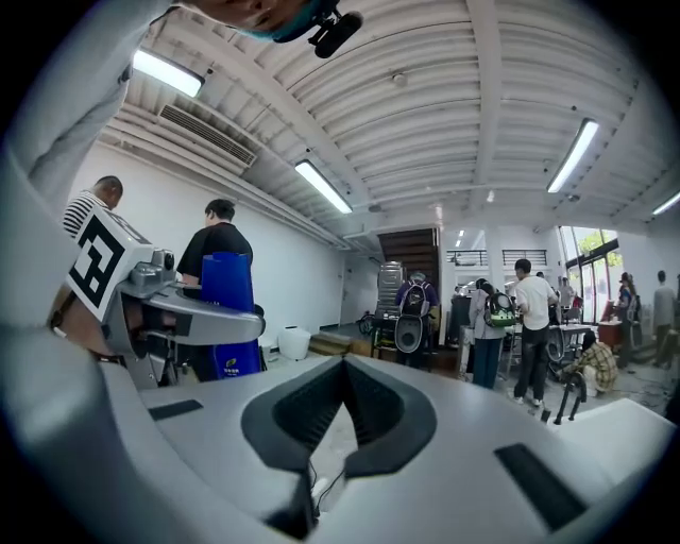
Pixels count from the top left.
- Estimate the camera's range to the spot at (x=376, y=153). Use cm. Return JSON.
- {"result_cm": 173.0}
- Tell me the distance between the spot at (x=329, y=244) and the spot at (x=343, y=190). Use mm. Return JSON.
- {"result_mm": 1877}
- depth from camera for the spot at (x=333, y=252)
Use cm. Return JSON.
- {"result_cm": 453.1}
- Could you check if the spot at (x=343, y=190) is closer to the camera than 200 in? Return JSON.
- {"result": true}
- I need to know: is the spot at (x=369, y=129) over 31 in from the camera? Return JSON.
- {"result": true}
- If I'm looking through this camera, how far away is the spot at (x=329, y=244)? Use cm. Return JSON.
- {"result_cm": 427.9}
